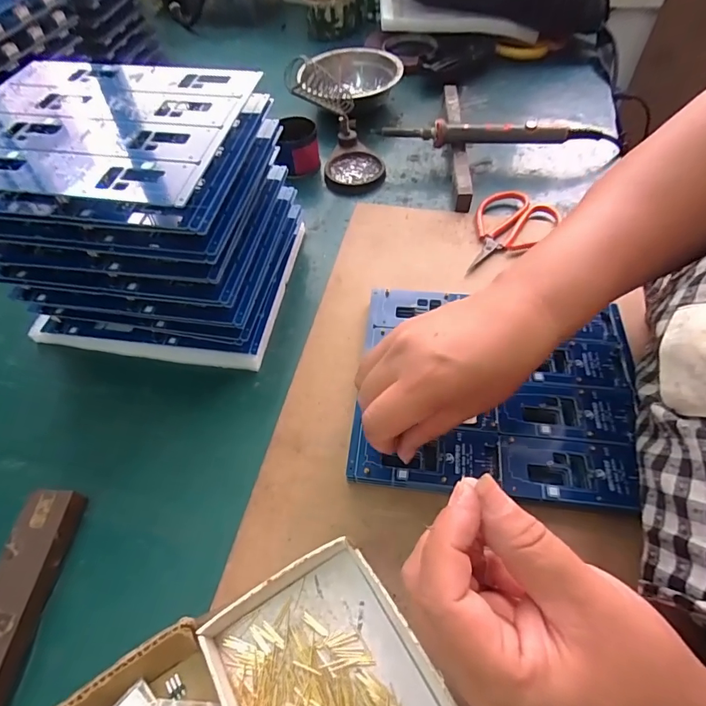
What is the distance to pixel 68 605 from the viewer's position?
25.5 cm

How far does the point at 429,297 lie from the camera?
0.356 metres

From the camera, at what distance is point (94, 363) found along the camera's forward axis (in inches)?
13.87

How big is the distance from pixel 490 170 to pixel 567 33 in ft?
0.917

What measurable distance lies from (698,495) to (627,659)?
90 mm

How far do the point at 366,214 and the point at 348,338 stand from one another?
159mm

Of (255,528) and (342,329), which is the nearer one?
(255,528)

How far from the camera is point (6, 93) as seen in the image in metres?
0.317

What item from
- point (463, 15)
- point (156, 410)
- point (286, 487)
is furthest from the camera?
point (463, 15)

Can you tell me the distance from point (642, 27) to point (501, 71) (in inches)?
11.23

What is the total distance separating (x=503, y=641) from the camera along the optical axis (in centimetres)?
13.8

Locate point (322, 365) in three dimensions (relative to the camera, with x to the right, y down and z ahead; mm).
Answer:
(-25, 10, 340)

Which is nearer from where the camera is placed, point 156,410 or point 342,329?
point 156,410

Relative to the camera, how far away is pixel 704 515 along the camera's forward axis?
18.4cm

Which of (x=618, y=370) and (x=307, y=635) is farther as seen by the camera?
(x=618, y=370)

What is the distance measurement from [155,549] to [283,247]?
26.3cm

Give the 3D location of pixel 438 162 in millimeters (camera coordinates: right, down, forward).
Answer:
(97, -217, 497)

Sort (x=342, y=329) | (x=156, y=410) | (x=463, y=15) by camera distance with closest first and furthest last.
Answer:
(x=156, y=410) < (x=342, y=329) < (x=463, y=15)

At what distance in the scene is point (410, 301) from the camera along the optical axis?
1.166ft

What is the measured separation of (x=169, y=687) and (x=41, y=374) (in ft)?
0.860

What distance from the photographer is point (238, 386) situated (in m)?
0.333

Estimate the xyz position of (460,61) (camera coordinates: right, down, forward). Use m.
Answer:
(0.145, -0.397, 0.598)

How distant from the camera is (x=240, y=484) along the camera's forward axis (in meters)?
0.288
